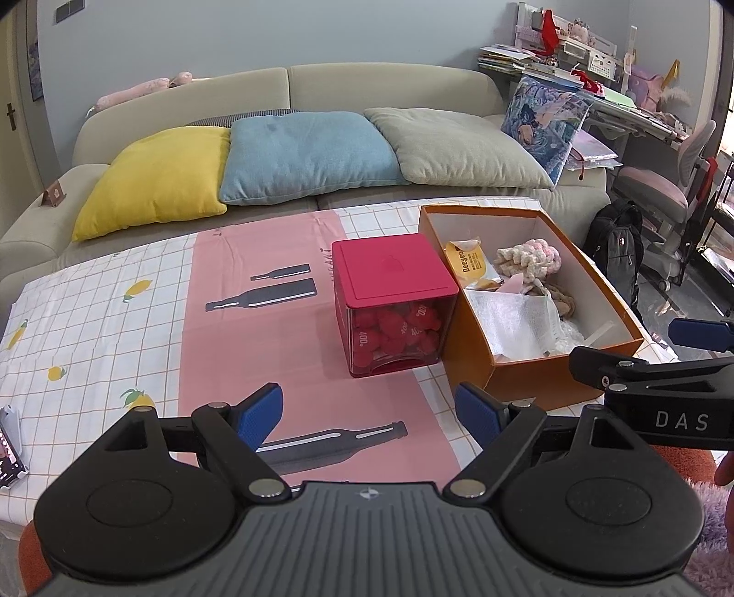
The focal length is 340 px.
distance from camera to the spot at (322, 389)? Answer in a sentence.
Relative to the camera, the spot at (322, 389) sits at a depth of 38.7 centimetres.
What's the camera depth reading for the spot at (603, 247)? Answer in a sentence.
The distance from the camera to the spot at (603, 247) is 85.8 centimetres.
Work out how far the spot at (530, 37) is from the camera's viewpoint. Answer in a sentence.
Seen from the camera, the spot at (530, 37) lies at a depth of 121.0 centimetres.
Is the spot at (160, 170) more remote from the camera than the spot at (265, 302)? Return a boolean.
True
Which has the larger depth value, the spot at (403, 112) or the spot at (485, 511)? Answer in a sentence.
For the spot at (403, 112) versus the spot at (485, 511), the deeper object is the spot at (403, 112).
